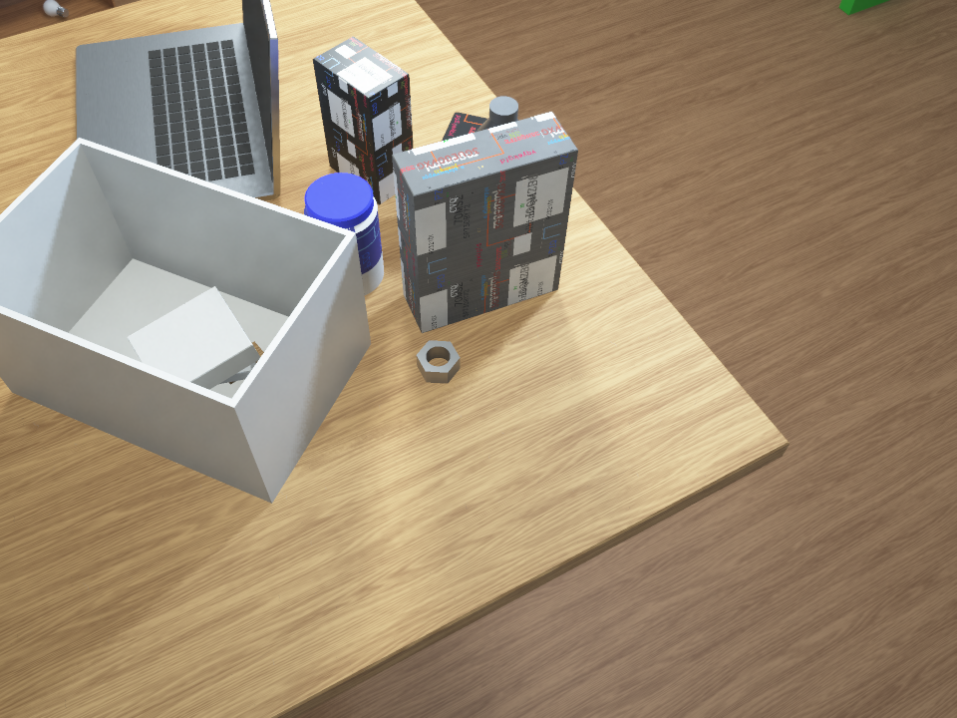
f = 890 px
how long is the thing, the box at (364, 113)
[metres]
0.183 metres.
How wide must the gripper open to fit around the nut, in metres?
0.042 metres.
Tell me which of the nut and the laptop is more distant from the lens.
The laptop.
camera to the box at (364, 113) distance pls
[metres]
0.946 metres.
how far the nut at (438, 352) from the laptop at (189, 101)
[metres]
0.501 metres.
